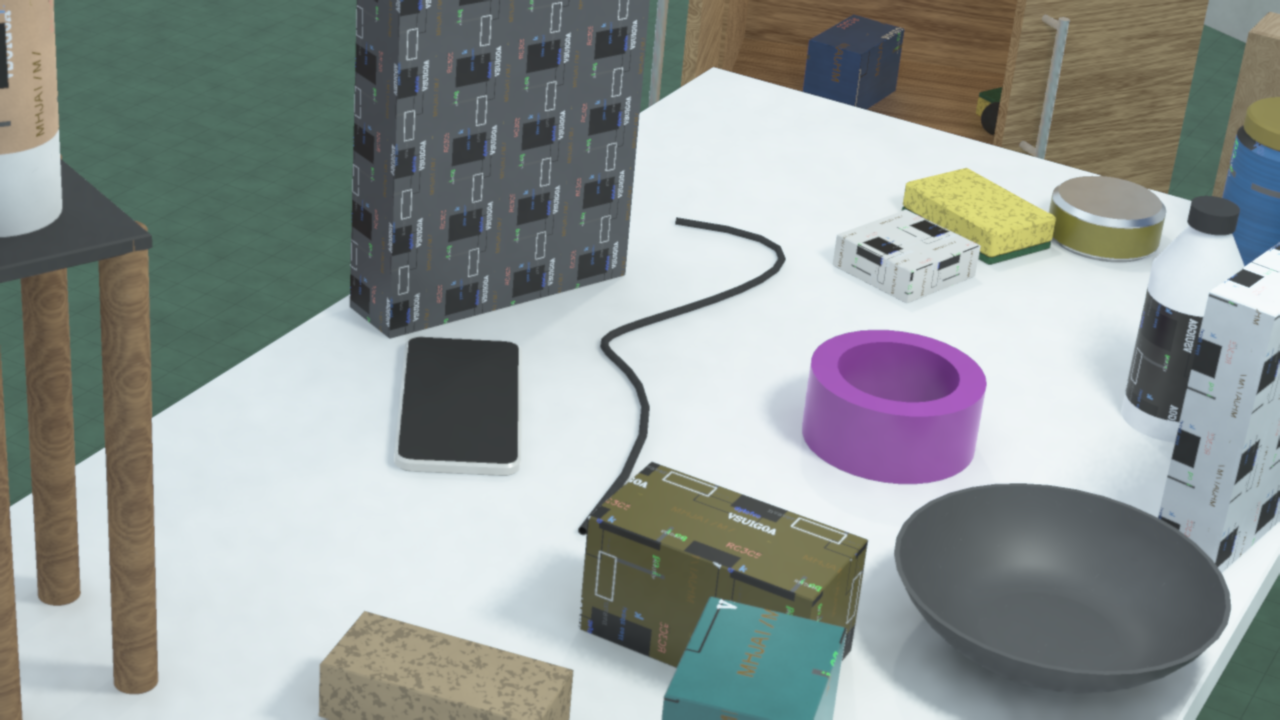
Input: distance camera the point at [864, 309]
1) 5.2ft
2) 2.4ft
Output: 1)
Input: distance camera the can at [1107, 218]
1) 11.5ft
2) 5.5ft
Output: 2)
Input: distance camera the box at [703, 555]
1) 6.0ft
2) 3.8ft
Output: 2)
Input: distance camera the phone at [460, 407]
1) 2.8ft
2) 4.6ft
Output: 2)
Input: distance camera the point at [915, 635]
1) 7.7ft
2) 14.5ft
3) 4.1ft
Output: 3)
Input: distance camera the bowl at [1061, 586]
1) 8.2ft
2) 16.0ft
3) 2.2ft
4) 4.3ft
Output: 4)
